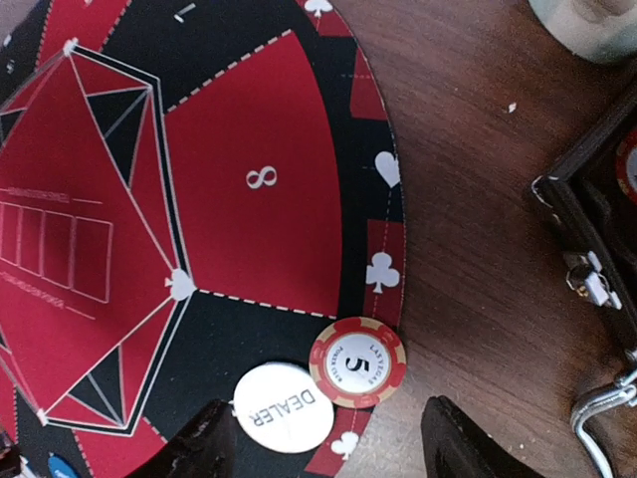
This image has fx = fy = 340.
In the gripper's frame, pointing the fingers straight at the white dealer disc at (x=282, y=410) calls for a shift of 2.0 centimeters left and 4.2 centimeters down.
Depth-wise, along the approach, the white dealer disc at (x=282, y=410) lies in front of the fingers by 3.4 centimeters.
